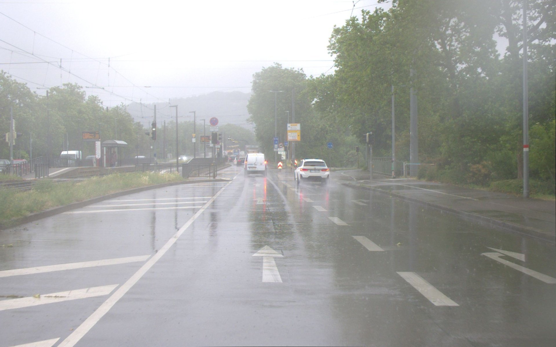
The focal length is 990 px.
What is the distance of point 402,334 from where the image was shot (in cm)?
873

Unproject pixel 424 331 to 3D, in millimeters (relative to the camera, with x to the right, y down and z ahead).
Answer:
(1301, 1405, 8682)

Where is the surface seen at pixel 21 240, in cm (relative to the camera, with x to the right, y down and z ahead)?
(-497, 136, 1937)

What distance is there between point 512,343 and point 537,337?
38 centimetres

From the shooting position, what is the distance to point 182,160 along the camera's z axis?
5959 centimetres

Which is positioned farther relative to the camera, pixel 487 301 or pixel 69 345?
pixel 487 301

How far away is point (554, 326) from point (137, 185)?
31.8 m

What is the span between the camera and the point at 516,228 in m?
21.8

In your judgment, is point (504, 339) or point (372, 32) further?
point (372, 32)

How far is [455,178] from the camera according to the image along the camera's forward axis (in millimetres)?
47899

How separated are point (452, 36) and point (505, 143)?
25.7ft

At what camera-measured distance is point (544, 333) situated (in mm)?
8624

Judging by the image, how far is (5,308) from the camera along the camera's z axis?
9.86 metres

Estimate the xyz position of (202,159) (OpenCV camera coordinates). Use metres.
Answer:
(-5.55, -0.82, 74.55)

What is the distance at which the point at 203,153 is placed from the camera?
79.3m

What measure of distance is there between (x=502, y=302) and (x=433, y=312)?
3.62 ft

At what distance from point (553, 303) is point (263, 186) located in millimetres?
65994

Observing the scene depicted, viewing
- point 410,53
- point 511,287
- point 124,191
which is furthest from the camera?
point 410,53

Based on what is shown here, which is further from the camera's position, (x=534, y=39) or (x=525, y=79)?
(x=525, y=79)

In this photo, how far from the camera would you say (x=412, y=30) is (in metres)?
40.0

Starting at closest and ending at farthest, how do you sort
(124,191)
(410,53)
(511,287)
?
1. (511,287)
2. (124,191)
3. (410,53)

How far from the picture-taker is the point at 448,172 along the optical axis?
5074 cm

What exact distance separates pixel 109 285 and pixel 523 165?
30.7 meters
